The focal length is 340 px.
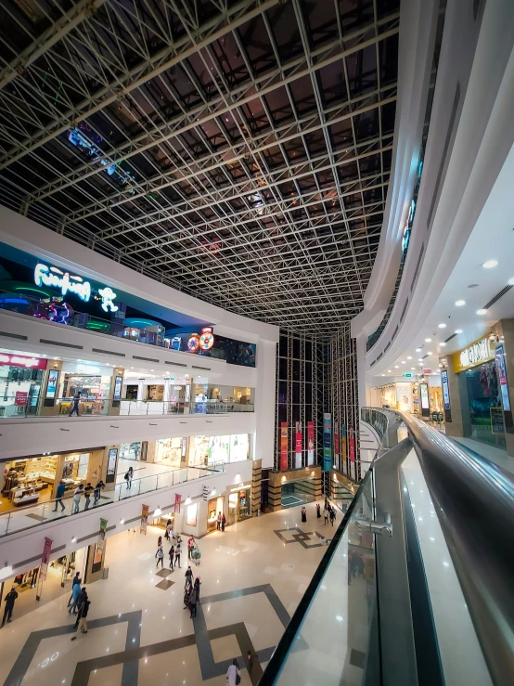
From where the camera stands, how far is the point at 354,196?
14109 mm

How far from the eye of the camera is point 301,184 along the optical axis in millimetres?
13586

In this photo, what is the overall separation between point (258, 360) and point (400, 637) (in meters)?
25.7

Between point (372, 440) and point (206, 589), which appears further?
point (372, 440)

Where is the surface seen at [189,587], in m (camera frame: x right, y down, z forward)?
(-2.67, 9.69, 13.33)

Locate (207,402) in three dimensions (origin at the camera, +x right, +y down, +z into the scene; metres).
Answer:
(-3.11, 3.72, 21.03)

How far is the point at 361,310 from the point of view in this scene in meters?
27.5

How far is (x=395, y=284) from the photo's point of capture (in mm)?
17609

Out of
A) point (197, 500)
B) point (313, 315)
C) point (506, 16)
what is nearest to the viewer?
point (506, 16)

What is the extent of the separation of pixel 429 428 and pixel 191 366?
60.8 feet

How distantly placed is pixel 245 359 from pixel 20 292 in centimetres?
1626

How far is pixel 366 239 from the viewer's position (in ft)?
55.4

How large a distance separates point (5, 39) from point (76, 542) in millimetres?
15045

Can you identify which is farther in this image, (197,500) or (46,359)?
(197,500)

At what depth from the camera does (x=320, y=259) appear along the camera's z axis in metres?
19.0

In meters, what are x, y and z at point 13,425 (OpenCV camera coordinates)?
(-8.15, 2.76, 11.23)

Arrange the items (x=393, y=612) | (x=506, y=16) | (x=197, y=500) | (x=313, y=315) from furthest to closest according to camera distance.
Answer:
(x=313, y=315) → (x=197, y=500) → (x=506, y=16) → (x=393, y=612)

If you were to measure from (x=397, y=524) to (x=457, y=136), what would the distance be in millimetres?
4456

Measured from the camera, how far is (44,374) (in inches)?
628

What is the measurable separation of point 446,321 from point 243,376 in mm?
19139

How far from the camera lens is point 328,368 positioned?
35781 mm

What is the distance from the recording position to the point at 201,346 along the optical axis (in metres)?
21.7
